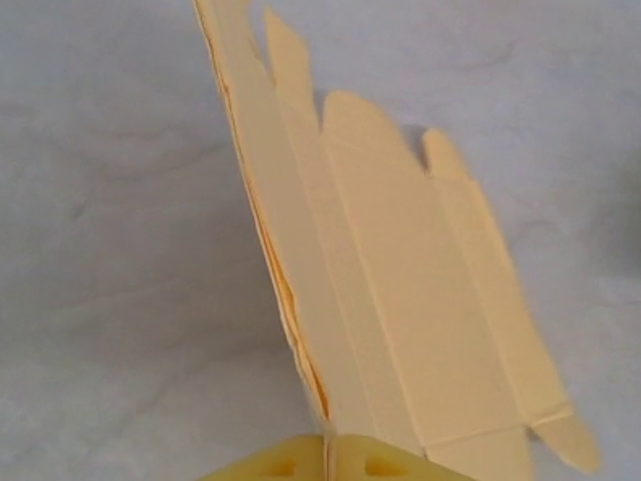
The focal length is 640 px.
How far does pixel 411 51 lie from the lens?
0.428 metres

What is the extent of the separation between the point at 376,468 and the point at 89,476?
0.723 ft

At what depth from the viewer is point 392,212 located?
353mm

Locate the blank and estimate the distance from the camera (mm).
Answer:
(382, 259), 336 mm

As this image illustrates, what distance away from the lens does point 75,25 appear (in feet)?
1.182

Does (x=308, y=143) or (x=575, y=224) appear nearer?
(x=308, y=143)

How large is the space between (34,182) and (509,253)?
0.860ft

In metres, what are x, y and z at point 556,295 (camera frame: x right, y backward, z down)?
(0.138, -0.371, 0.032)

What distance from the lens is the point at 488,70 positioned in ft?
1.446

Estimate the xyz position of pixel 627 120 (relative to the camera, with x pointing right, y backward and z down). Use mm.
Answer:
(225, -460, -88)

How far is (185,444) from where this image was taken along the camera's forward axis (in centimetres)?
27.9

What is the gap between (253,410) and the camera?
0.964ft

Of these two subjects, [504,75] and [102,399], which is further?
[504,75]

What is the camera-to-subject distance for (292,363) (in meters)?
0.310

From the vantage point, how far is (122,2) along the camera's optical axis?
0.377 m

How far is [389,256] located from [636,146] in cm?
23.3

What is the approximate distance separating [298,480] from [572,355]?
0.316 meters

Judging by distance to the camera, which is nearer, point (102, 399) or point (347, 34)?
point (102, 399)
